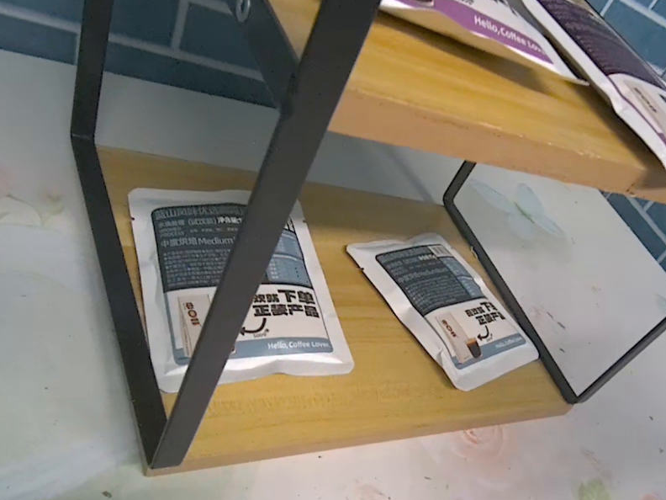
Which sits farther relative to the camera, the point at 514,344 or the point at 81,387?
the point at 514,344

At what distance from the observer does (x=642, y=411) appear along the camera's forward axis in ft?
1.382

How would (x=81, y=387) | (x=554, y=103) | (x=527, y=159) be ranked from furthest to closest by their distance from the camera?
(x=81, y=387) > (x=554, y=103) > (x=527, y=159)

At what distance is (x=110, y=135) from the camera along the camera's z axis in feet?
1.249

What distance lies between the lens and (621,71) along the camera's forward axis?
0.234 meters

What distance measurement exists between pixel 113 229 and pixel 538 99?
8.52 inches

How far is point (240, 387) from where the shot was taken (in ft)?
0.885

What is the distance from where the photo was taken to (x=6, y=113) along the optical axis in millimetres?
358

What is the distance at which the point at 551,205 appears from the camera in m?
0.618

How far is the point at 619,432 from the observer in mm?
388

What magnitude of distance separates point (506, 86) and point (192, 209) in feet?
0.625

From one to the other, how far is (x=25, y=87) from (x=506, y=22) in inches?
11.92

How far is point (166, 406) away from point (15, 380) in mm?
60

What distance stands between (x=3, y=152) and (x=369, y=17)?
276 mm

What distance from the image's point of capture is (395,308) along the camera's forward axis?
1.154 ft

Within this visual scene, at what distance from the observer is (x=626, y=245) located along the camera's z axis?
0.643m

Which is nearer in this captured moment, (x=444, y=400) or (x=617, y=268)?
(x=444, y=400)

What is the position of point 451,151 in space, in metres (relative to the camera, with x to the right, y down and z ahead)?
(0.032, -0.023, 0.154)

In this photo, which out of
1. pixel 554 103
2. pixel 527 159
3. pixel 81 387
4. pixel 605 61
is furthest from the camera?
pixel 81 387

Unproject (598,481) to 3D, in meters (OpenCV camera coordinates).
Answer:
(0.178, 0.143, 0.341)

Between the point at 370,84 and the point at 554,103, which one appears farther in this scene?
the point at 554,103

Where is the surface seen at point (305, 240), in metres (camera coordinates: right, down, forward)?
(-0.014, -0.002, 0.335)

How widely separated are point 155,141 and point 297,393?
19.6cm
